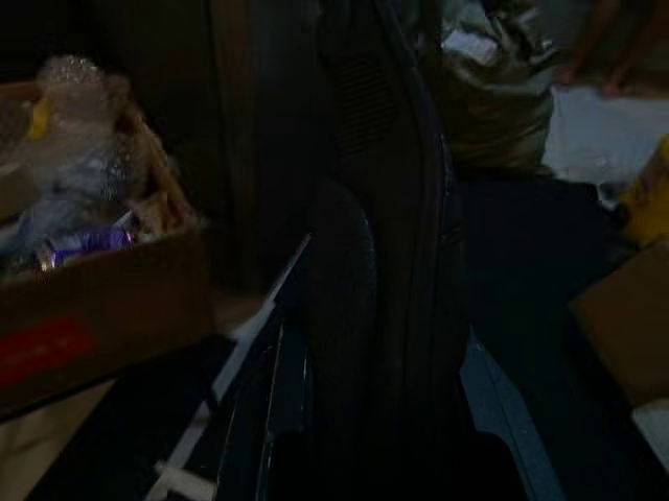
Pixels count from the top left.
From the viewpoint of this photo, the spot at (197, 48) is 23 inches away.
The camera is separated from the spot at (40, 254) by 14 inches.
Measured point to point, the spot at (40, 254) and the spot at (355, 225) are 15 inches apart.
The distance between the camera and the spot at (319, 354) comes out to 3 inches.
